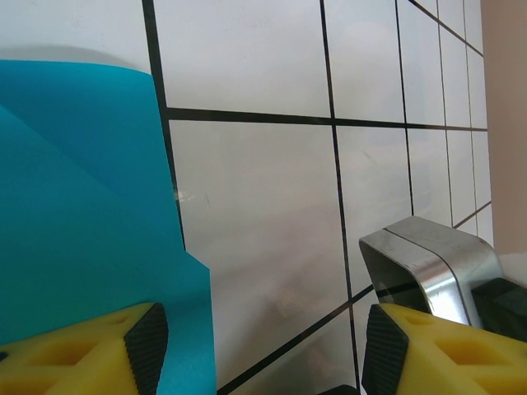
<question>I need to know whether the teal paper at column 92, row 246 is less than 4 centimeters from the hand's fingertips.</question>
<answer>nope</answer>
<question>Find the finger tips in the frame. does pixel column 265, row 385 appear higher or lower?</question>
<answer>lower</answer>
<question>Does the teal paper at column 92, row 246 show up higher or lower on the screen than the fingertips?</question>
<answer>higher</answer>
